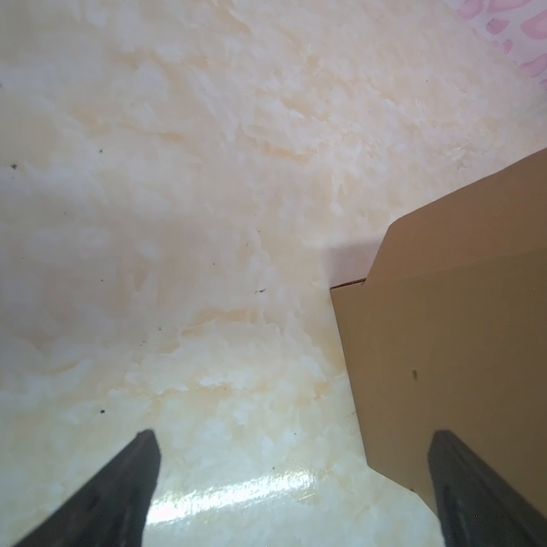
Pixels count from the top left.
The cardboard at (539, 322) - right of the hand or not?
Yes
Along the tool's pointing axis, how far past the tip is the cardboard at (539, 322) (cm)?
~5.1 cm
